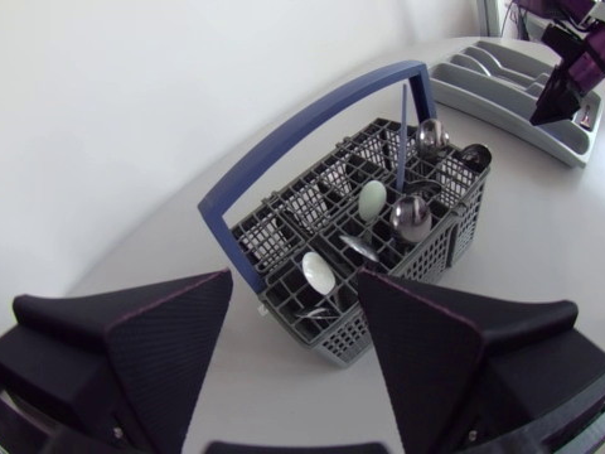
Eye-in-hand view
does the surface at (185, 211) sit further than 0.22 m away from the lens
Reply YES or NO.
YES
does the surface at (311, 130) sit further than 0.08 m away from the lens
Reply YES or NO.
YES
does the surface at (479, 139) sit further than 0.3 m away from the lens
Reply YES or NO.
YES
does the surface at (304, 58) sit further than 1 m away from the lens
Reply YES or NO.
NO
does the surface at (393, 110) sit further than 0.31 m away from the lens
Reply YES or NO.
YES
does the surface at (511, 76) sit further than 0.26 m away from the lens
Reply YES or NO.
YES
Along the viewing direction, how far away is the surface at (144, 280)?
0.455 m
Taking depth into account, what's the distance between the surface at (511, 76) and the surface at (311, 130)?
0.580 m
